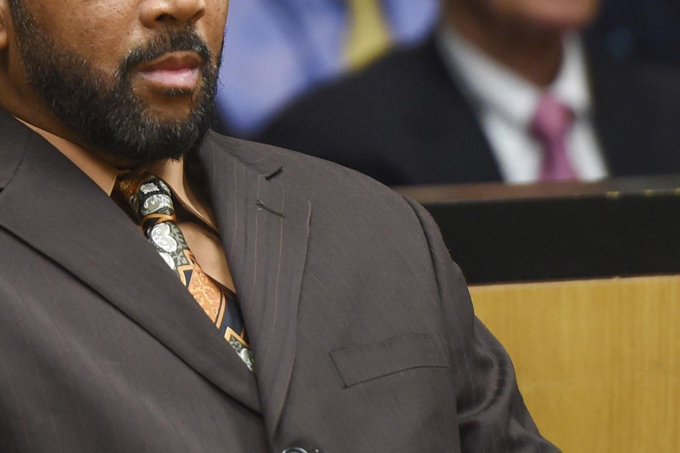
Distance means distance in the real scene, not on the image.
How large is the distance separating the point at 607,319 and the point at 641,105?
176 centimetres

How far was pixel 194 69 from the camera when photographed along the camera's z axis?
11.6ft

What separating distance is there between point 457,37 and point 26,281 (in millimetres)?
3256

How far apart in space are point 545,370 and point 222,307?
1.21 meters

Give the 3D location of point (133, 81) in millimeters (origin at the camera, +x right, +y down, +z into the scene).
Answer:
(-208, -146, 3479)

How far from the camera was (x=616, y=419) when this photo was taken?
15.6ft

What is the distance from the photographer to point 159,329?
11.0ft

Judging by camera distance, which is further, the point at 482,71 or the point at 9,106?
the point at 482,71

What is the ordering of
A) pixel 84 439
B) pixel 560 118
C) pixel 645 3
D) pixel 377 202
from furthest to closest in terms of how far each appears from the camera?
pixel 645 3 > pixel 560 118 > pixel 377 202 > pixel 84 439

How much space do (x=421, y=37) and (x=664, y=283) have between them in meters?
3.35

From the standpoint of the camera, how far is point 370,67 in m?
6.35

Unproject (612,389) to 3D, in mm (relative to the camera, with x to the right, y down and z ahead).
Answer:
(374, 224, 4757)

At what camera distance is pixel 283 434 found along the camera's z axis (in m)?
3.37

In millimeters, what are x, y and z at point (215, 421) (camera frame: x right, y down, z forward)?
(-121, 189, 3357)

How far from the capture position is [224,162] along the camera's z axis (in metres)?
3.79

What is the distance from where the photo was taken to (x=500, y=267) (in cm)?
468

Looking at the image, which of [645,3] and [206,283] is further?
[645,3]

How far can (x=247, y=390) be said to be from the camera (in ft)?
11.1

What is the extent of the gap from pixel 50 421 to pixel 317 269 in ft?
1.74

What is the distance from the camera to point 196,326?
134 inches

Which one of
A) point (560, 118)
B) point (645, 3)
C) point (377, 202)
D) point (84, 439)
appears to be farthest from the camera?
point (645, 3)

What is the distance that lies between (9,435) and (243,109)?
4786mm

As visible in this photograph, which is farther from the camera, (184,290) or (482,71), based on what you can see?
(482,71)
